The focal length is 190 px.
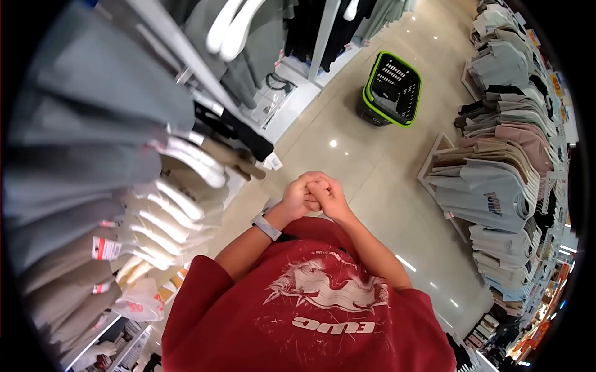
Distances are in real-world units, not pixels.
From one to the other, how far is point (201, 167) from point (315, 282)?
48.4 centimetres

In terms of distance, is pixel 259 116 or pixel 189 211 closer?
pixel 189 211

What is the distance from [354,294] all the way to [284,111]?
50.19 inches

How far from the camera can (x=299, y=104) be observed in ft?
4.295

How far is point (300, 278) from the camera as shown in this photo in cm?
28.4

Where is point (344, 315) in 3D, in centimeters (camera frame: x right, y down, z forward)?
(7.0, 18.0, 22.3)

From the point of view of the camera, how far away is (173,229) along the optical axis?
57.5cm

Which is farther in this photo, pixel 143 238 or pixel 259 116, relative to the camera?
pixel 259 116

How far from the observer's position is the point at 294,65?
126.0cm

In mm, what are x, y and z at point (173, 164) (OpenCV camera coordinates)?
(-579, -117, 760)

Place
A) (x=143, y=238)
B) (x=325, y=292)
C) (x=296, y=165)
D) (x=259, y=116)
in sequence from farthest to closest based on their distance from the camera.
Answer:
1. (x=296, y=165)
2. (x=259, y=116)
3. (x=143, y=238)
4. (x=325, y=292)

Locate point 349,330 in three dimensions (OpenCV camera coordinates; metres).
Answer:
(0.071, 0.184, 0.191)

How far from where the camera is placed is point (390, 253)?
14.67 inches

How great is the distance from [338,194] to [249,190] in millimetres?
1101

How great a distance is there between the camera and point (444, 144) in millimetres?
1436

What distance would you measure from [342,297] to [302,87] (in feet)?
4.635

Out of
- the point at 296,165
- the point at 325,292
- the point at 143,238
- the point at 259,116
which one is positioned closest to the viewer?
the point at 325,292

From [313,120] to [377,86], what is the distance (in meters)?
0.607

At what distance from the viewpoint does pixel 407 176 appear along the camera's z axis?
146.7cm

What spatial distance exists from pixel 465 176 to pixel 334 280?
3.272 feet

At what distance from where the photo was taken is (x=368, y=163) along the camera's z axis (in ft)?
4.642

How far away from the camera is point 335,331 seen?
19.5cm
